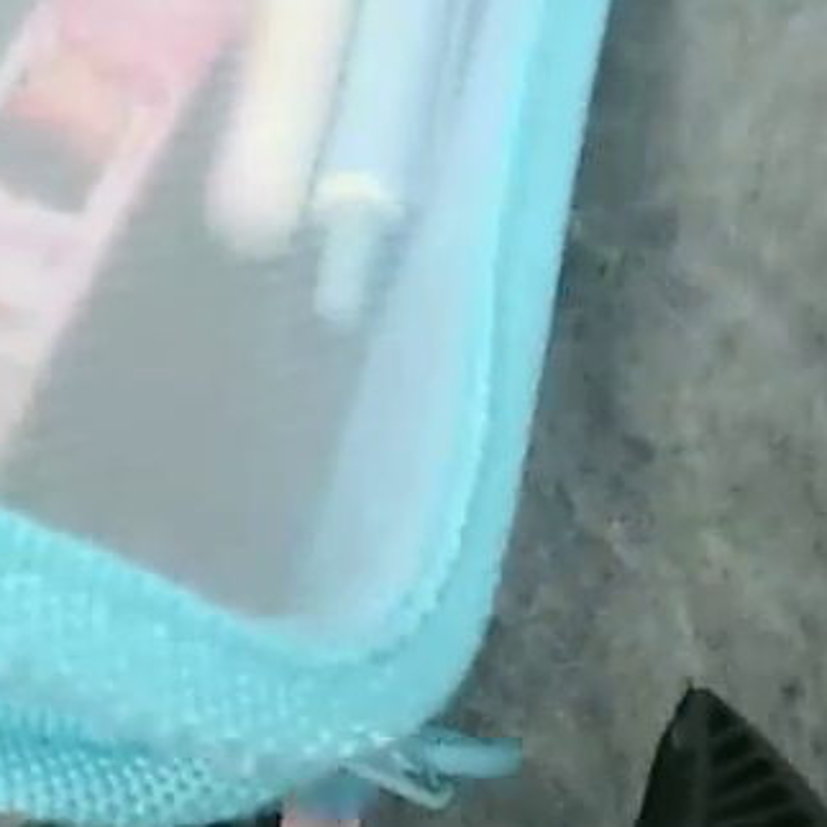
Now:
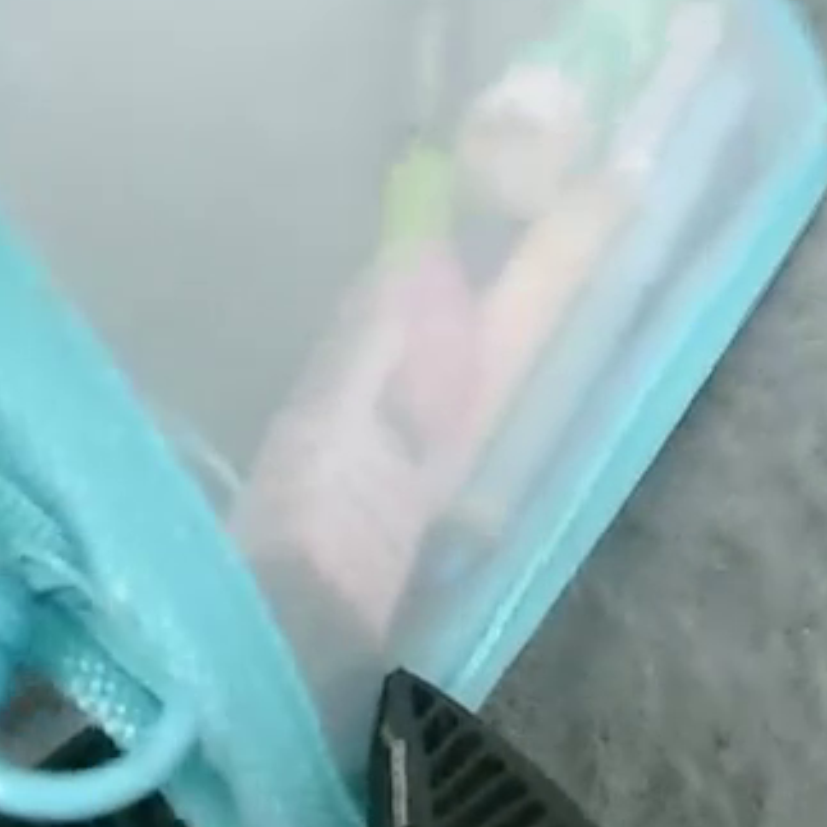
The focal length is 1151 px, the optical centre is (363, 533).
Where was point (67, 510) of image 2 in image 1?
moved
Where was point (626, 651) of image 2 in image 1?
[649, 598]
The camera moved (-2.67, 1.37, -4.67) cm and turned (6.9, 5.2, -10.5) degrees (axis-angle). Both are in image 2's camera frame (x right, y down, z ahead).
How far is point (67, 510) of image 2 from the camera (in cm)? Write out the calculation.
Match in image 1: it moved, so can't triangulate
Depth by eye ≈ 9.4 cm
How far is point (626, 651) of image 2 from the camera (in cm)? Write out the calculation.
Match in image 1: (649, 598)
Lens distortion: small
With the camera's turn undone = (649, 598) rotated by (-6.9, -5.2, 10.5) degrees = (515, 777)
Shift in y = 777 − 651 = 126 px
Pixels from centre = 777 − 533 = 244 px
Depth = (focal length × move down − pixels from centre × move ahead) / shift = (1151 × 1.37 − 244 × (-4.67)) / 126 = (1576.87 − (-1139.48)) / 126 = 2716.35 / 126 = 21.6 cm
